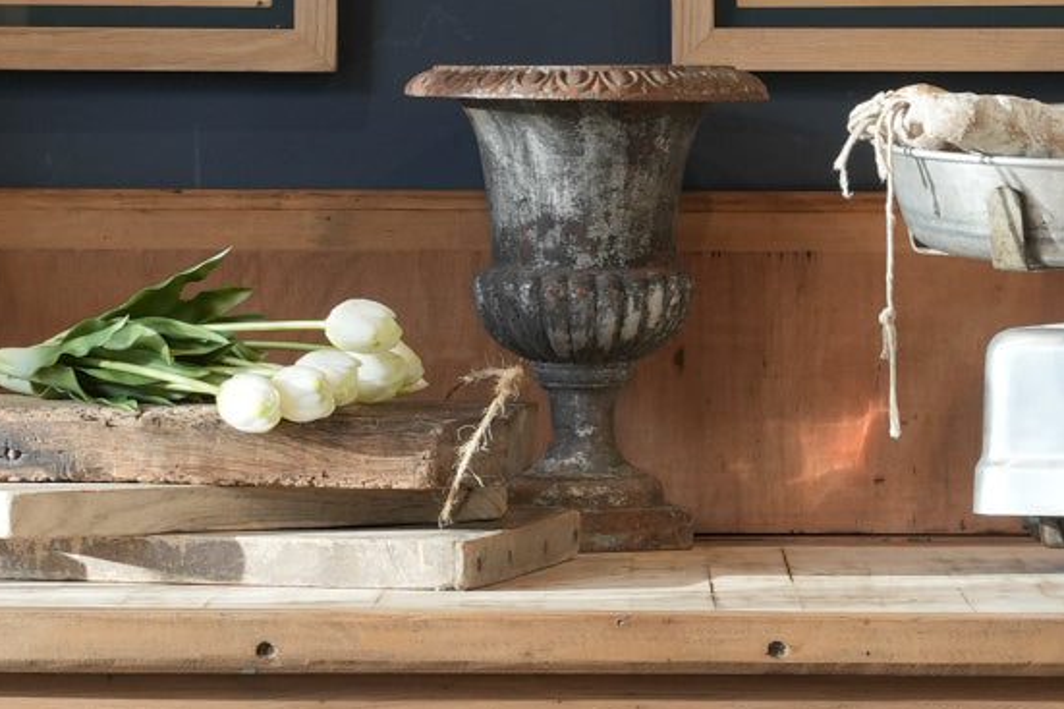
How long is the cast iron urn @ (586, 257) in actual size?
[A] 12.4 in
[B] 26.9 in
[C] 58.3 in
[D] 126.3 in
A
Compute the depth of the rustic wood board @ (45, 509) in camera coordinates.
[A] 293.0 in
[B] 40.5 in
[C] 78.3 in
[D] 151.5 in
C
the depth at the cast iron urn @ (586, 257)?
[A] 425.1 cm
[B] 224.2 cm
B
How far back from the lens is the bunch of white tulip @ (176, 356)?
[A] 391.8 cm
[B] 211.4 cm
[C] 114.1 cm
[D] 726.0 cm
B
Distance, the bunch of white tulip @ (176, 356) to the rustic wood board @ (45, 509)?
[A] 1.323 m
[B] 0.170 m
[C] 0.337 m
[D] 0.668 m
B
